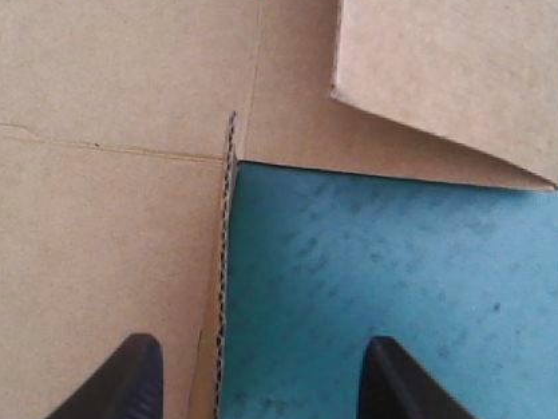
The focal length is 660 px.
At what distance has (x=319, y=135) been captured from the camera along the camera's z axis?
0.749 feet

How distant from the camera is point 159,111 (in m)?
0.24

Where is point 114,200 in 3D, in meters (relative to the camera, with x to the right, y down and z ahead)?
(-0.059, -0.003, 0.233)

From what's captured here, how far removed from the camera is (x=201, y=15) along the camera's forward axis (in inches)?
9.39

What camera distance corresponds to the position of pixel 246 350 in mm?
223

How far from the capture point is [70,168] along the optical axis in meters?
0.24

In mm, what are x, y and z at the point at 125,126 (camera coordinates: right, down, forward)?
(-55, -30, 236)

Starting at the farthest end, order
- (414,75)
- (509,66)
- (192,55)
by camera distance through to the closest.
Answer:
(192,55)
(509,66)
(414,75)

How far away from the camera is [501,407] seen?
0.21 meters

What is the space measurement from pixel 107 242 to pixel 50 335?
0.04m

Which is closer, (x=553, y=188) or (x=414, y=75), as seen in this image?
(x=414, y=75)

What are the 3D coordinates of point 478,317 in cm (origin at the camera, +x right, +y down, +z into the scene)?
(6.4, 3.5, 21.8)

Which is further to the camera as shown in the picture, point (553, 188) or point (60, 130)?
point (60, 130)

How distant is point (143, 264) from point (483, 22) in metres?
0.13

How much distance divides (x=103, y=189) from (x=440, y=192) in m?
0.12

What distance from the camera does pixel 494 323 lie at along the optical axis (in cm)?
21.7

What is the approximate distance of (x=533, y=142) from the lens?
18.9 cm

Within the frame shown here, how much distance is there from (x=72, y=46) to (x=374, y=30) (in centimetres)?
14.0

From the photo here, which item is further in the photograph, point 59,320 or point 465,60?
point 59,320

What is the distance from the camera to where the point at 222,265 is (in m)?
0.22

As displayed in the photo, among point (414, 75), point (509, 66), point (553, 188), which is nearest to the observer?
point (414, 75)

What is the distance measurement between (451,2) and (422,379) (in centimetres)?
9.9

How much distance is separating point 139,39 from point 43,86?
0.04 meters
